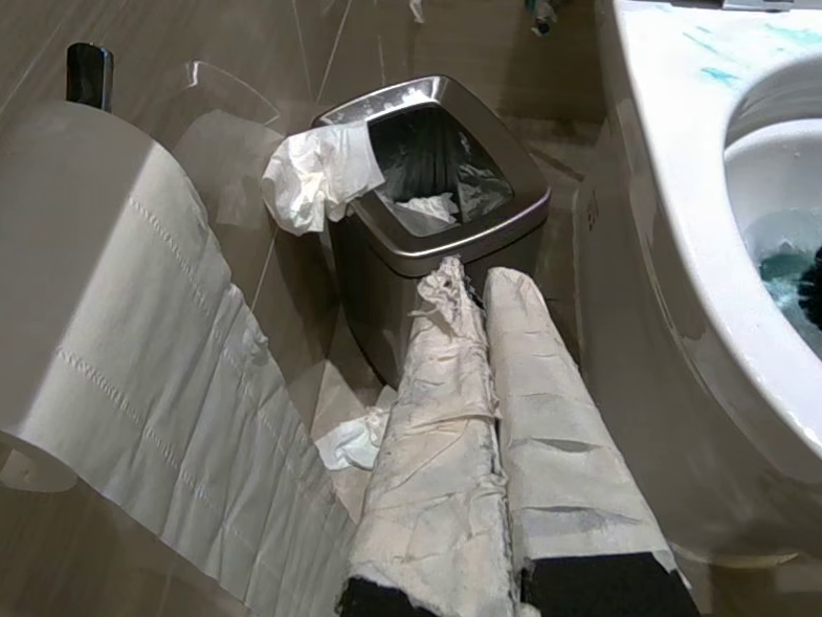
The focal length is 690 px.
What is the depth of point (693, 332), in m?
0.422
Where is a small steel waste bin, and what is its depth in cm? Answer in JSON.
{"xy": [458, 166], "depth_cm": 72.8}
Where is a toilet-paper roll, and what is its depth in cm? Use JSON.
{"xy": [62, 336], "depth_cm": 18.3}
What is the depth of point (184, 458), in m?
0.250
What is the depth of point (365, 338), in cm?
75.5
